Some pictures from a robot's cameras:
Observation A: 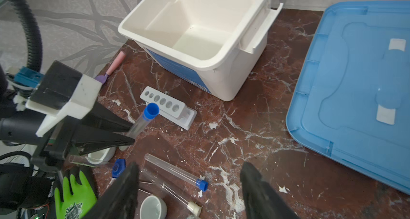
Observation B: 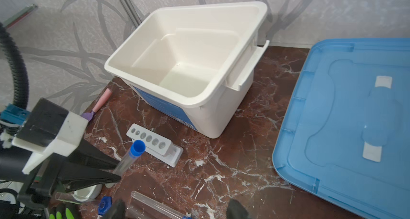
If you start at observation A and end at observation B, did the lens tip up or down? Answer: up
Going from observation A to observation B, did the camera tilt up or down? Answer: up
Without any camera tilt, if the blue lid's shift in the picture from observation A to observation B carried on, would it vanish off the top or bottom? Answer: bottom
